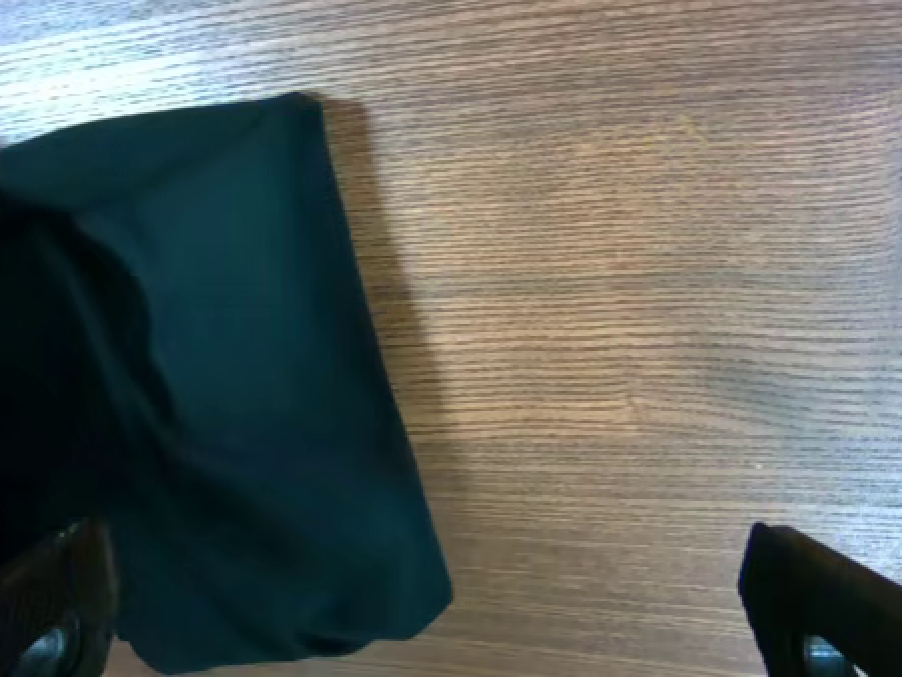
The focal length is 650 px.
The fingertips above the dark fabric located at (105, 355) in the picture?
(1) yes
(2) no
(2) no
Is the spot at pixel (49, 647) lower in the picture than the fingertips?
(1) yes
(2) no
(1) yes
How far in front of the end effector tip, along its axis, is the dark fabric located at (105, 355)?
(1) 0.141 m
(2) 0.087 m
(1) 0.141 m
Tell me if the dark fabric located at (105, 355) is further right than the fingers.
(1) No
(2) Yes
(1) No
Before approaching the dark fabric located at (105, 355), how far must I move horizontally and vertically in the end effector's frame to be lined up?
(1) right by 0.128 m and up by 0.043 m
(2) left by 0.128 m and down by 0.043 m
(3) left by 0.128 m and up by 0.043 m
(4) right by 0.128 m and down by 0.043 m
(2) left by 0.128 m and down by 0.043 m
